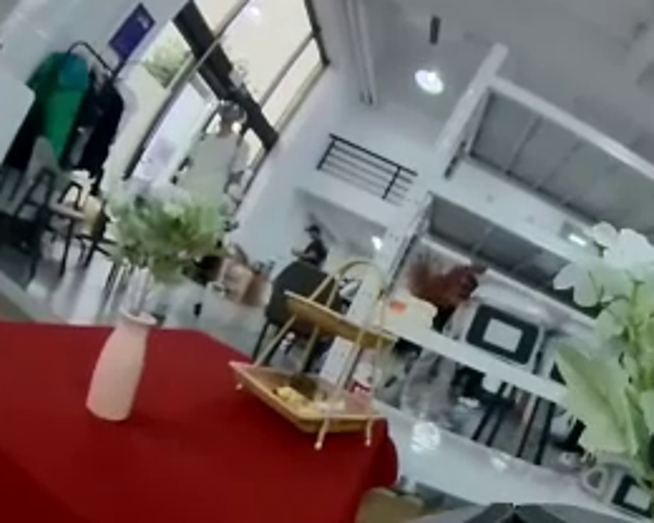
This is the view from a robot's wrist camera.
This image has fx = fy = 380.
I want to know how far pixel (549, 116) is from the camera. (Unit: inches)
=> 41.8 in
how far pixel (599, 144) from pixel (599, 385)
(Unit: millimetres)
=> 1222 mm
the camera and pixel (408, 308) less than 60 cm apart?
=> no
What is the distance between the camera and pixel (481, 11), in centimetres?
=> 183.7 cm
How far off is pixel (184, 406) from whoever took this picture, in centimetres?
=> 60.4 cm
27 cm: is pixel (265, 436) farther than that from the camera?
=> yes
